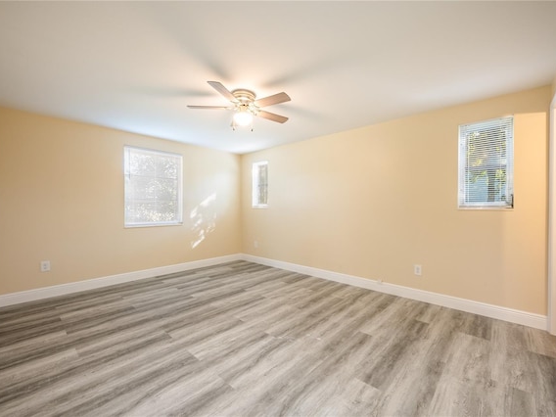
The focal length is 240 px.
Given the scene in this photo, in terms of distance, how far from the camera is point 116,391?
1.66m

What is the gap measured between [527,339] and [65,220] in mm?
5621

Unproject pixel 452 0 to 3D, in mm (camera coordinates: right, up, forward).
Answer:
(1048, 1241, 1407)

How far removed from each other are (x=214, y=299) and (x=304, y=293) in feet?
4.11

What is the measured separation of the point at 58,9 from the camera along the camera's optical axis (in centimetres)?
157

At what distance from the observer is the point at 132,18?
5.33ft

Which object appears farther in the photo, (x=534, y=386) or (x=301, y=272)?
(x=301, y=272)

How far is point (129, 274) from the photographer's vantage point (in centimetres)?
412

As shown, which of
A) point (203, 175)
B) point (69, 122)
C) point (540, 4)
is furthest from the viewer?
point (203, 175)

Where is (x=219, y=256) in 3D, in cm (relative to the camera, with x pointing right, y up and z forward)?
(-125, -106, 537)

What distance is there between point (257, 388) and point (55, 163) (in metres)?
3.94

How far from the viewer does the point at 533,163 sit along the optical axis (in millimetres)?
2388

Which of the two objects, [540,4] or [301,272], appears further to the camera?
[301,272]

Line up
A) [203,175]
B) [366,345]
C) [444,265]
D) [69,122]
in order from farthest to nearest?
1. [203,175]
2. [69,122]
3. [444,265]
4. [366,345]

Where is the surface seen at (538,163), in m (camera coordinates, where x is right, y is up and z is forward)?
(2.66, 0.45, 2.37)

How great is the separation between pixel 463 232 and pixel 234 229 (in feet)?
14.1

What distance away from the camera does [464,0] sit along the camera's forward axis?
1403 mm

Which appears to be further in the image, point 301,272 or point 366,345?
point 301,272

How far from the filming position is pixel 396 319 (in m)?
2.62

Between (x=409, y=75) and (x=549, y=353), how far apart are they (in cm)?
268

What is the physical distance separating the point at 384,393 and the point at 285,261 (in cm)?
335

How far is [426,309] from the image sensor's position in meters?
2.85

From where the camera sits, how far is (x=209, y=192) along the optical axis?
522 cm
